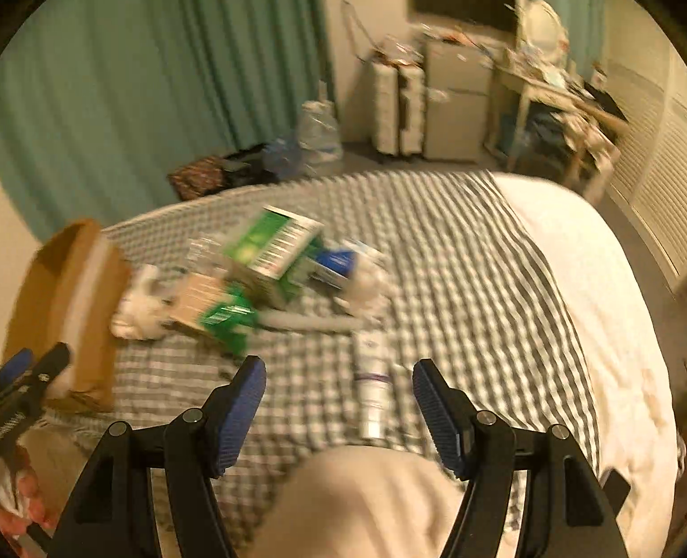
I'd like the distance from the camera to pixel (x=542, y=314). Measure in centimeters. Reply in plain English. In camera coordinates, pixel (x=542, y=314) has a depth of 27.5 cm.
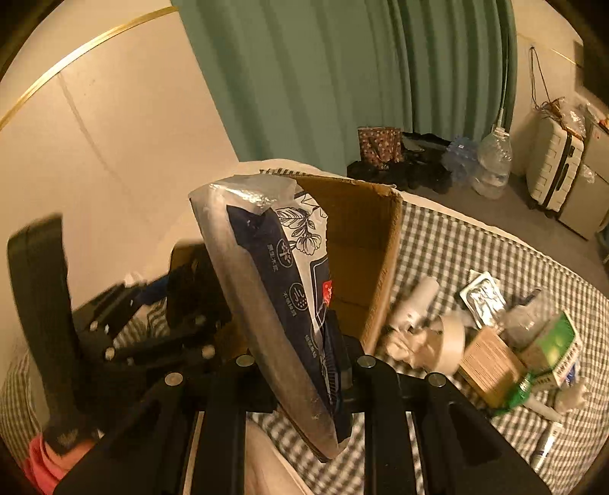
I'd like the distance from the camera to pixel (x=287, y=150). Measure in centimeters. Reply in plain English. In camera coordinates, pixel (x=287, y=150) has a depth of 85.3 cm.
